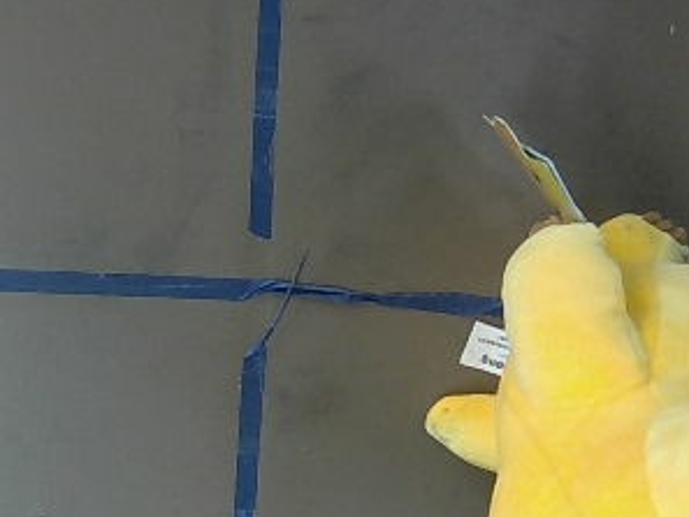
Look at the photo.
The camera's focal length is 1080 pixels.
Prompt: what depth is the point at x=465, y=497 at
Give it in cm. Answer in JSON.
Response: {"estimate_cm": 49.5}

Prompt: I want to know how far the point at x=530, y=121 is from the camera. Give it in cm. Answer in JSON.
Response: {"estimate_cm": 48.7}

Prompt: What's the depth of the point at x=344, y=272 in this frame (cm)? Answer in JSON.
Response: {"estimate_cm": 48.0}

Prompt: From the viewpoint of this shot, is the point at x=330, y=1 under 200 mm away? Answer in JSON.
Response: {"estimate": false}

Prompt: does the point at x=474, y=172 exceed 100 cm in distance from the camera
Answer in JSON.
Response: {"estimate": false}

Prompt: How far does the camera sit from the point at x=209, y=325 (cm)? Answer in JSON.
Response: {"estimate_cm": 47.2}

